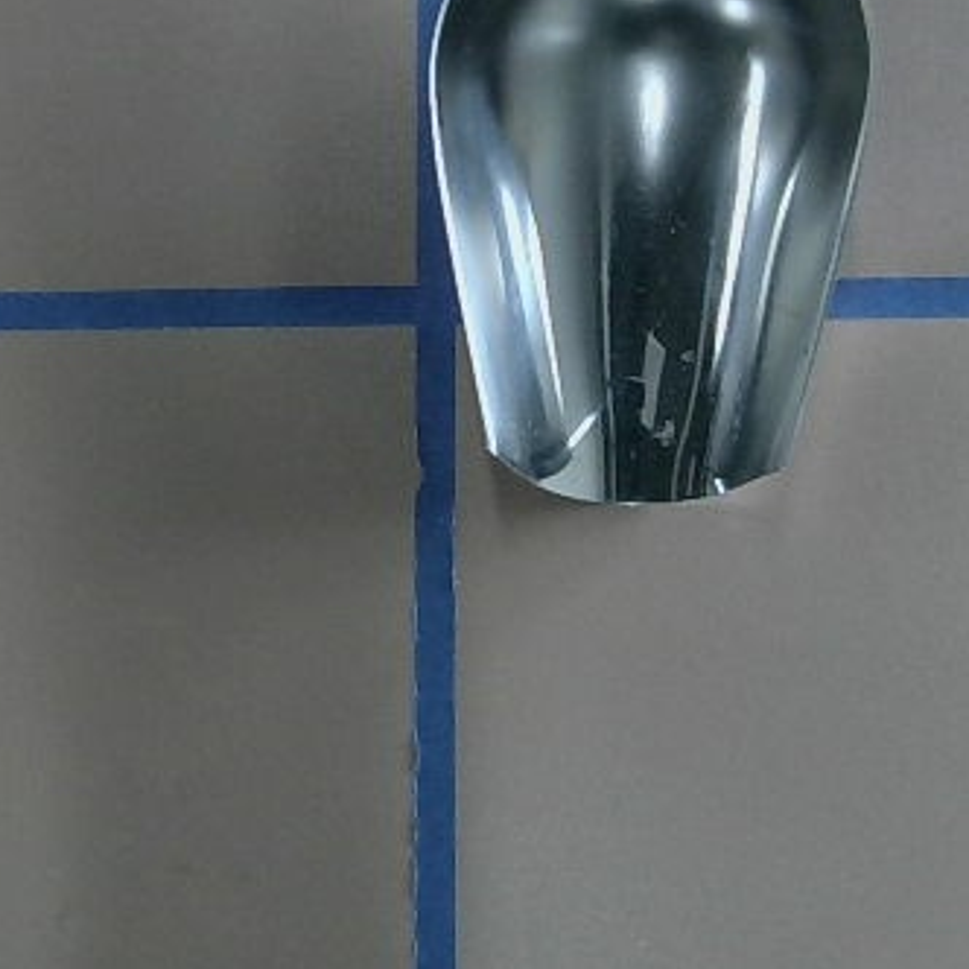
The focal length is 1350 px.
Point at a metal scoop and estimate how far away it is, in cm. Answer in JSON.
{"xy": [652, 182], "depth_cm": 30.7}
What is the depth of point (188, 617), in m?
0.337
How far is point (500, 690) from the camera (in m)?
0.330
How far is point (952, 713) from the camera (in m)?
0.321
